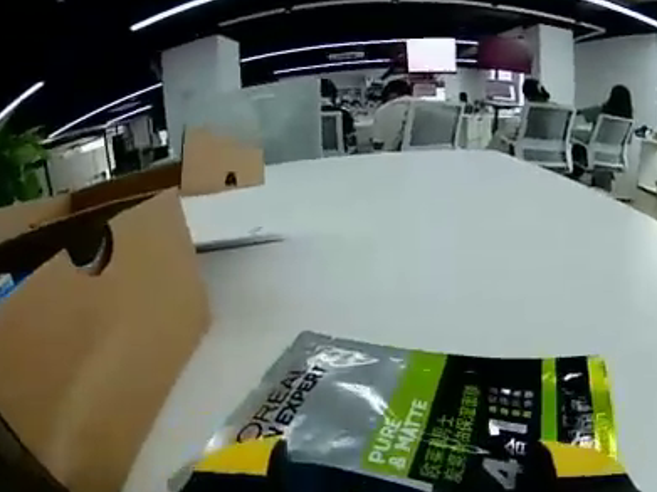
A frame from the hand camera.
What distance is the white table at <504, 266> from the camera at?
Approx. 24 centimetres.
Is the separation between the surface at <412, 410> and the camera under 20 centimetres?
Yes.
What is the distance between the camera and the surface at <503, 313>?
Approx. 19 centimetres.
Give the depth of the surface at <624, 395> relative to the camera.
Approx. 11 centimetres.
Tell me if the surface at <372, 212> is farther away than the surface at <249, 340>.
Yes.
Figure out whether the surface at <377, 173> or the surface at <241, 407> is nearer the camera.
The surface at <241, 407>.
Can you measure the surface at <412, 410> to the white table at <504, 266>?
Approx. 16 centimetres.
